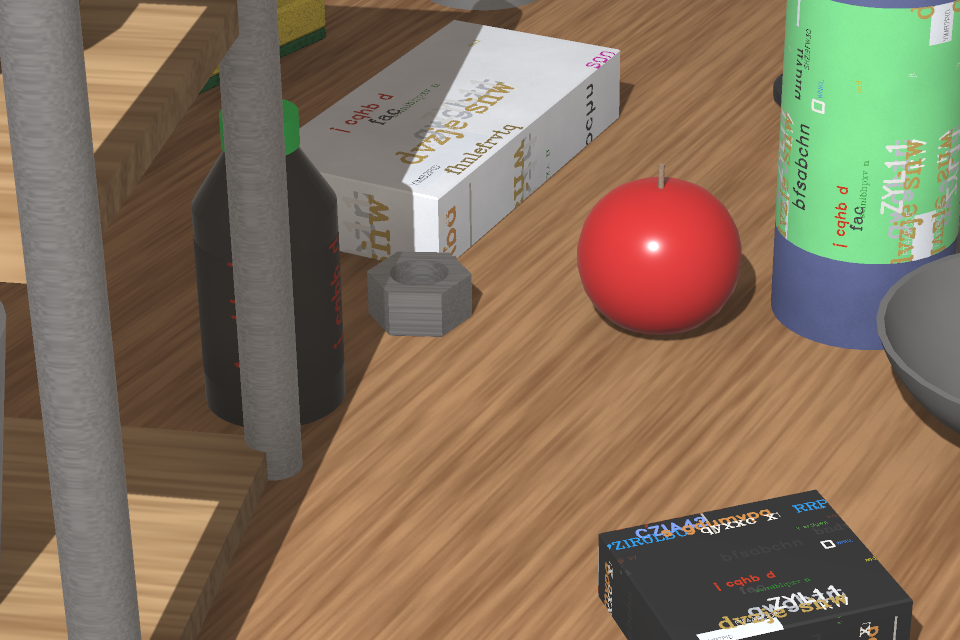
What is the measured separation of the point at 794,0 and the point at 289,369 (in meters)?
0.25

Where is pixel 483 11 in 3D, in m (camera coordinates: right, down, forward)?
(0.002, -0.173, 1.318)

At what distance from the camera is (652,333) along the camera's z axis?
97.3 centimetres

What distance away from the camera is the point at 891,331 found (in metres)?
0.92

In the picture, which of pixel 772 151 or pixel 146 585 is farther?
pixel 772 151

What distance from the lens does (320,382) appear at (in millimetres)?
922

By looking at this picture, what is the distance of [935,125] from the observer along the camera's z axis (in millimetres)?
930

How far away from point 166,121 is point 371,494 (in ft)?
0.68

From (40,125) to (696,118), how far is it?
620 millimetres

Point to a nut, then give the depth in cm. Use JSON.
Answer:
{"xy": [419, 293], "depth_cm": 97.8}

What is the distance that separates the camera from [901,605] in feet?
2.53

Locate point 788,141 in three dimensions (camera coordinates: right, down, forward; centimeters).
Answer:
(12.6, -7.3, 95.7)

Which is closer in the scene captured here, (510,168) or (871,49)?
(871,49)

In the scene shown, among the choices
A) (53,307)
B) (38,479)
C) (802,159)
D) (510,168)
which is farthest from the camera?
(510,168)

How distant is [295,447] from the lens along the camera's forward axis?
0.89 metres

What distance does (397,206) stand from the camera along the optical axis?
103.1 cm

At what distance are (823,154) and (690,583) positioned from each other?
0.23 metres

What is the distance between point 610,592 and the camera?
31.76 inches
